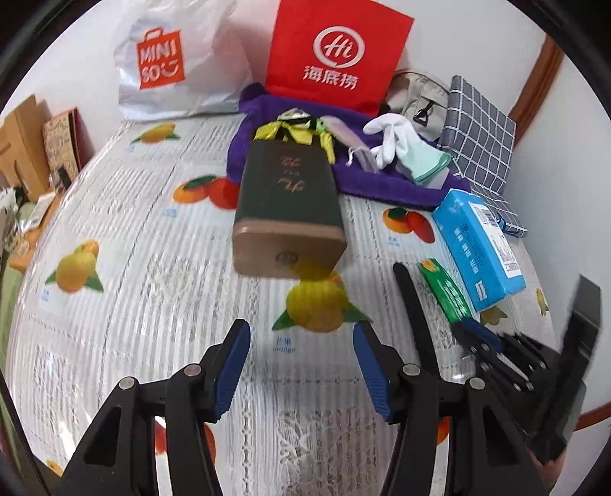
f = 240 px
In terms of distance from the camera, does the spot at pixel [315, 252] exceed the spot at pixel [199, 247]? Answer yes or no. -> no
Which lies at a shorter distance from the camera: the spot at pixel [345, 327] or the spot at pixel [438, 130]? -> the spot at pixel [345, 327]
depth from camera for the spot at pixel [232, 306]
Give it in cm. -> 17.9 centimeters
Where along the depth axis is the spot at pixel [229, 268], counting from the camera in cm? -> 19.6 centimeters
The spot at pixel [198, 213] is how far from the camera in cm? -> 21.8 centimeters
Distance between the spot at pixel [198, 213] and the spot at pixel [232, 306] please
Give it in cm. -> 10.7 centimeters
